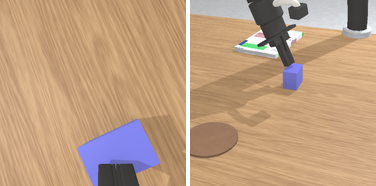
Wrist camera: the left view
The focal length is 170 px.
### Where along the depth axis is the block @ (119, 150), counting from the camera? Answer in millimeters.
118 millimeters

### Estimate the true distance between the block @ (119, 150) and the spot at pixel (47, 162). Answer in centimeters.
8.9 centimeters

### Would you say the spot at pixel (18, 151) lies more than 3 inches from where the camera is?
Yes

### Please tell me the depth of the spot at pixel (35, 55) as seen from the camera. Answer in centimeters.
19.2 centimeters

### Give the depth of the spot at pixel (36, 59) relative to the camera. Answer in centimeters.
19.1 centimeters

